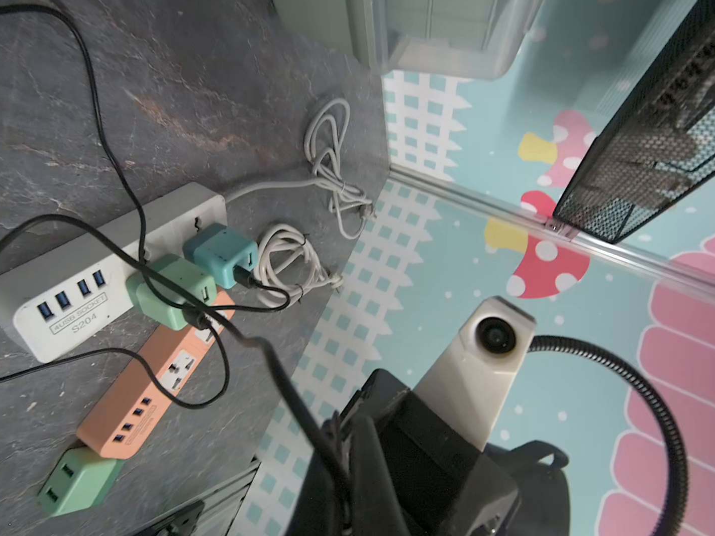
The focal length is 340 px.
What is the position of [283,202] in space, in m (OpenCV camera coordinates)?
(-0.098, -0.082, 0.438)

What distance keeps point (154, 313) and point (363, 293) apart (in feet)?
2.08

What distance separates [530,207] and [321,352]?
58.8cm

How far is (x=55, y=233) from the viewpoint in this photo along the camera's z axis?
204mm

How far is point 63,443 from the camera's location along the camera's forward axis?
270mm

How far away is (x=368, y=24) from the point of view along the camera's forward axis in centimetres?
24.1

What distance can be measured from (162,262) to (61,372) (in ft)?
0.35

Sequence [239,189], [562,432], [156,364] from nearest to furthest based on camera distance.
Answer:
[156,364] < [239,189] < [562,432]

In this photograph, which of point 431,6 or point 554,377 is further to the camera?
point 554,377

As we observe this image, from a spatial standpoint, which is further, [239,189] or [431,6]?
[239,189]

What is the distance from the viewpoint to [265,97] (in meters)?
0.33

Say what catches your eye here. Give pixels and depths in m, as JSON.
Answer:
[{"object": "white power strip", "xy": [65, 297], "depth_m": 0.196}]

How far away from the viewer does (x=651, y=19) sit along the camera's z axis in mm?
390

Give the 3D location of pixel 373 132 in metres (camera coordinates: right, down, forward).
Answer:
(0.030, -0.249, 0.647)

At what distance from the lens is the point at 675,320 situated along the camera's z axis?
2.395 ft

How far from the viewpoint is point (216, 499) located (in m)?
0.61

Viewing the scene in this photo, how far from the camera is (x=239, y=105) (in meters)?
0.30

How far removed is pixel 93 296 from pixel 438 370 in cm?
22.7
